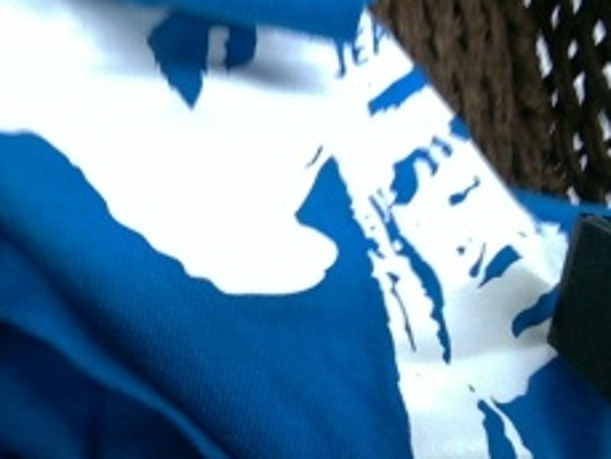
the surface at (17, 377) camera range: 0.084 m.
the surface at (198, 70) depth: 0.094 m.
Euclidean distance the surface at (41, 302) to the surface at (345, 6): 0.067 m.
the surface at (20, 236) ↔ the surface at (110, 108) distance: 0.025 m.
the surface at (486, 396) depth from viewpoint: 0.092 m.
